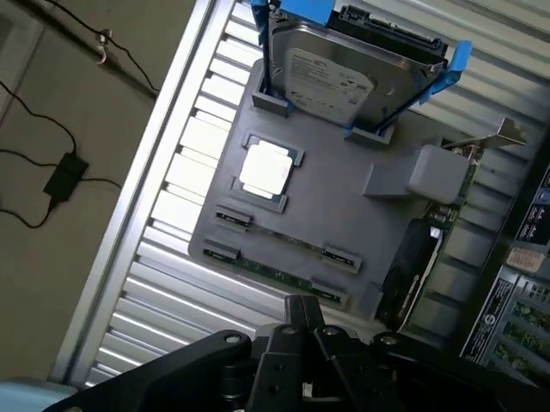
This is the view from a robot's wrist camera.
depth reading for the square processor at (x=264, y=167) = 0.315 m
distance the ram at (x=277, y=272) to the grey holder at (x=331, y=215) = 0.077 m
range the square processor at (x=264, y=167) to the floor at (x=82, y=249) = 1.158 m
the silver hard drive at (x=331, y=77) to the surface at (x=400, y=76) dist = 0.050 m
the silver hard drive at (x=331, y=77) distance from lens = 0.226 m
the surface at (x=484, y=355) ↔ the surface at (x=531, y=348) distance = 0.051 m
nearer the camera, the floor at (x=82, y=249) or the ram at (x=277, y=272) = the ram
